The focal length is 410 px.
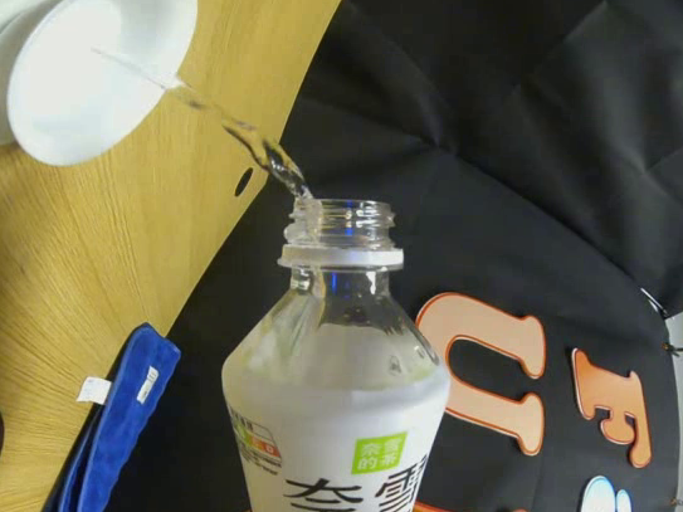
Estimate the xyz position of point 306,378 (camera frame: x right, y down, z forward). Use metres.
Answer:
(-0.006, 0.025, 0.069)

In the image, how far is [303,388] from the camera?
0.221 feet

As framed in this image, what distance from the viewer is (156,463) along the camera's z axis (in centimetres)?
33.5

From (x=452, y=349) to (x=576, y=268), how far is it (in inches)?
16.99

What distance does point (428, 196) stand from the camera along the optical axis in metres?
0.766

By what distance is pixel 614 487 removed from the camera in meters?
0.475

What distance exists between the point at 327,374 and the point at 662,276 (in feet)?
3.745

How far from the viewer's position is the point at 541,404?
529 millimetres

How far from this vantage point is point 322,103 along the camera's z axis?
80.5cm

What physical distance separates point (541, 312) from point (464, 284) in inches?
6.90

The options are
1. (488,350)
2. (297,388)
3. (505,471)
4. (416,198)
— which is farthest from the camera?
(416,198)

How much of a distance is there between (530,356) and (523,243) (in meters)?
0.276

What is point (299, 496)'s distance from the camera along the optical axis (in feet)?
0.228

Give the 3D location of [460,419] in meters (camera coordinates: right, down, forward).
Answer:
(0.156, 0.229, 0.455)

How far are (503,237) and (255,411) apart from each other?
2.515ft

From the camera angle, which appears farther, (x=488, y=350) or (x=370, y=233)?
(x=488, y=350)

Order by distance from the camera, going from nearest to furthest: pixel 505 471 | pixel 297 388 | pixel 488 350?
pixel 297 388, pixel 505 471, pixel 488 350

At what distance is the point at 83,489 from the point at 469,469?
426mm

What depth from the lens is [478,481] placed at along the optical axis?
0.401m

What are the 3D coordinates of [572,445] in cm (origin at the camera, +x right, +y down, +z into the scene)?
(38.3, 32.2, 50.1)

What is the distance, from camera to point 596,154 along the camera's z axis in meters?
0.803

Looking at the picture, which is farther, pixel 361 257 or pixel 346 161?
pixel 346 161

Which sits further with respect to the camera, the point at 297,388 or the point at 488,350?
the point at 488,350
